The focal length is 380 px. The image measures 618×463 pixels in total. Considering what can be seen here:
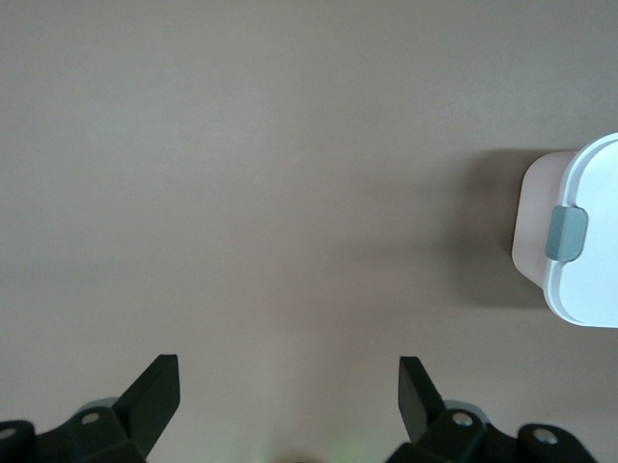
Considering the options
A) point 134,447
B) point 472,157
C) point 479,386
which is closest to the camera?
point 134,447

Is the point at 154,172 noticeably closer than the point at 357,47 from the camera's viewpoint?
No

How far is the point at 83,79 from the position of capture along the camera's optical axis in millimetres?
541

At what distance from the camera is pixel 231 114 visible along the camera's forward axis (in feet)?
1.81

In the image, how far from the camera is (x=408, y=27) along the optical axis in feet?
1.74

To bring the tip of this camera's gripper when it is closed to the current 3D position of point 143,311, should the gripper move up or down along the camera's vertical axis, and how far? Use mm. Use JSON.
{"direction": "down", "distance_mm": 63}

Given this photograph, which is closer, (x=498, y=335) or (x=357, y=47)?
(x=357, y=47)

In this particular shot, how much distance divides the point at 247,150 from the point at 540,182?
0.42m

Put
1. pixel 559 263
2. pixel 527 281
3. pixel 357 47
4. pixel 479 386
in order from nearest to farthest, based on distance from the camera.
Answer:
pixel 559 263, pixel 357 47, pixel 527 281, pixel 479 386

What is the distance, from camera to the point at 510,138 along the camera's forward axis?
22.15 inches

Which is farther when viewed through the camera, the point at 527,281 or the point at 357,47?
the point at 527,281

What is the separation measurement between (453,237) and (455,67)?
10.06 inches

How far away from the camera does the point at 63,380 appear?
2.120ft

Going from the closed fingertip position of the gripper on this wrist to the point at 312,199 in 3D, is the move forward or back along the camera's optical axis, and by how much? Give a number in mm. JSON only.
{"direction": "forward", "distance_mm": 417}

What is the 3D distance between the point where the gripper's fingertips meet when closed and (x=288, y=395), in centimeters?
53.9

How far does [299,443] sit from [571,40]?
782mm

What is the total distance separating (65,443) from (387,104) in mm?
547

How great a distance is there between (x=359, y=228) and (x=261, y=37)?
0.32 m

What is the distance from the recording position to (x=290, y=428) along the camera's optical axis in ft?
2.20

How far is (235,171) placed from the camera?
0.57 m

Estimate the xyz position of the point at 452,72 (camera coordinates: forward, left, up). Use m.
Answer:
(0.542, -0.205, 0.238)

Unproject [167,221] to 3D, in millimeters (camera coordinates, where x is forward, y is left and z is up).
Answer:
(587, 227, 22)

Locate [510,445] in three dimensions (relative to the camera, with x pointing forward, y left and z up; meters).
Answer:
(0.100, -0.053, -0.057)

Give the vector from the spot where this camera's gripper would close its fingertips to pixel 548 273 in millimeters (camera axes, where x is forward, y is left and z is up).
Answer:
(293, -302, 16)

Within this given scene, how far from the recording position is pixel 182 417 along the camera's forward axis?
2.177 ft

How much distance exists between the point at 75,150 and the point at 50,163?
0.04 metres

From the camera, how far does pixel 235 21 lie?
1.726 feet
